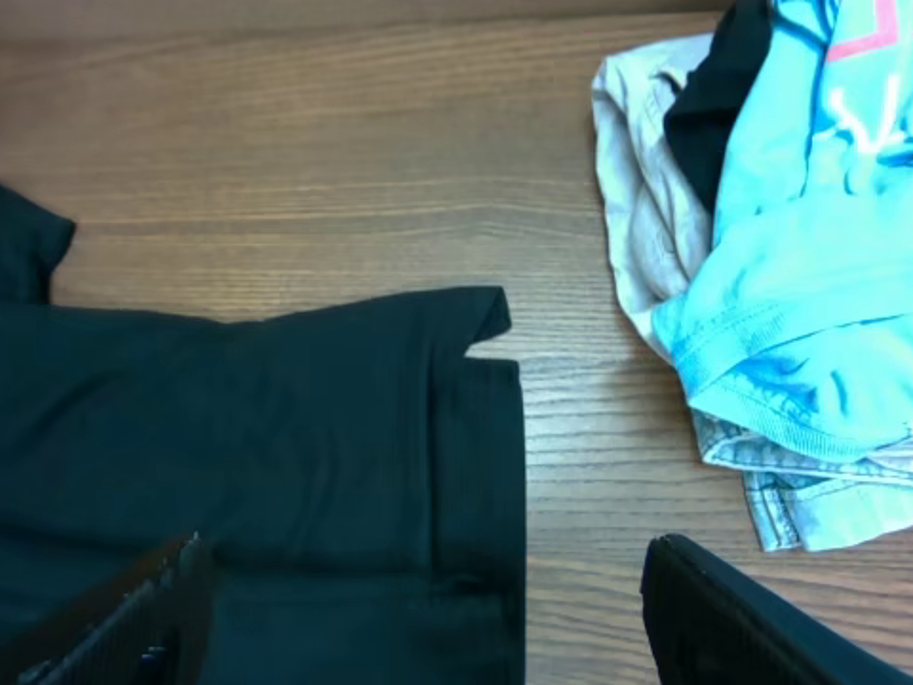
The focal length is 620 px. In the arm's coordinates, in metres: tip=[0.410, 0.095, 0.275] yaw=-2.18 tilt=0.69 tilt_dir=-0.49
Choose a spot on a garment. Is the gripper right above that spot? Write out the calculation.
Garment: pixel (839, 341)
Spot straight below the gripper: (476, 516)
Offset right in the picture ≈ 0.148 m
Offset up in the picture ≈ 0.071 m
Picture right, in the arm's axes = (cos(yaw), sin(yaw)) = (cos(-2.18), sin(-2.18)) = (-0.572, -0.820)
Picture up, in the arm's axes = (-sin(yaw), cos(yaw)) = (0.820, -0.572)
Move = offset right × picture right + offset up × picture up = 0.148 × (-0.572, -0.820) + 0.071 × (0.820, -0.572) = (-0.026, -0.162) m
New position = tip + move = (0.410, 0.095) + (-0.026, -0.162) = (0.384, -0.067) m
Distance to move = √((-0.026)² + (-0.162)²) = 0.164 m
Lined up (within 0.02 m)? 0.164 ≥ 0.02, so no
